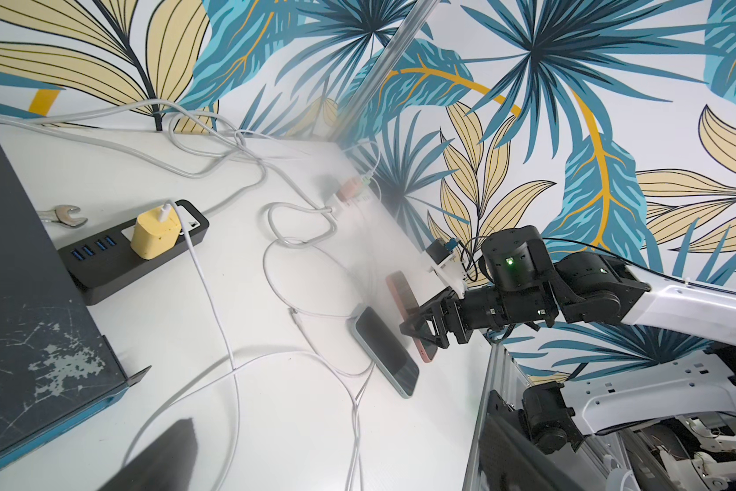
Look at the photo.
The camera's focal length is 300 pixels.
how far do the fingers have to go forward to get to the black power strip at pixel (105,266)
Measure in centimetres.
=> Roughly 19cm.
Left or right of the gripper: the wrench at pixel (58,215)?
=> Left!
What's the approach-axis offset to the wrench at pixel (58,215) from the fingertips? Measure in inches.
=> The wrench at pixel (58,215) is 9in ahead.
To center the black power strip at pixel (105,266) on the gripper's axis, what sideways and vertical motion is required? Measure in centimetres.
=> Go 23cm left and 5cm down.
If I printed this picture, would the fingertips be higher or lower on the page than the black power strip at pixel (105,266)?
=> In the picture, the fingertips appear lower than the black power strip at pixel (105,266).
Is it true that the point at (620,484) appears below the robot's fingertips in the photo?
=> Yes.
